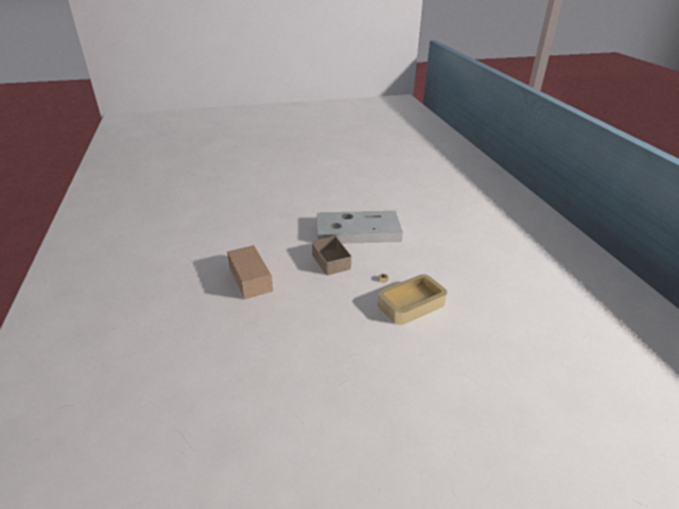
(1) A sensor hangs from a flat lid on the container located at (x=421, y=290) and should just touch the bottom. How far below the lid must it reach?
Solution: 1.7 centimetres
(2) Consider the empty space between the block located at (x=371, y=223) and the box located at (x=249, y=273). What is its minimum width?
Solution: 12.6 centimetres
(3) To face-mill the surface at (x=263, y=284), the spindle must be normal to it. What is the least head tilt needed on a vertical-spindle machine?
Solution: 90 degrees
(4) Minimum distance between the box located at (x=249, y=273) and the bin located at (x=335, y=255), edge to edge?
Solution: 9.9 centimetres
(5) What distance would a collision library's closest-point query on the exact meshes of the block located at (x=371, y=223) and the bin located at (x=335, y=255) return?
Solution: 1.6 centimetres
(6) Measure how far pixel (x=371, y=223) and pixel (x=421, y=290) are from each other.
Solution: 20.6 centimetres
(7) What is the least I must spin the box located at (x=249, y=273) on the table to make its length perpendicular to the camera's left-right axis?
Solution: 26 degrees
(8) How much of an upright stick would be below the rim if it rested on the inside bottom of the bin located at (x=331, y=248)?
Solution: 2.7 centimetres
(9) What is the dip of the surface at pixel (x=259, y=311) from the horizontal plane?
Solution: 0 degrees
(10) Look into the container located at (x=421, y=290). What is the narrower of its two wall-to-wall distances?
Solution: 4.7 centimetres
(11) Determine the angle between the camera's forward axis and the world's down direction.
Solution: 55 degrees
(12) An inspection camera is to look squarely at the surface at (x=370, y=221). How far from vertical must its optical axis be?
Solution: 2 degrees
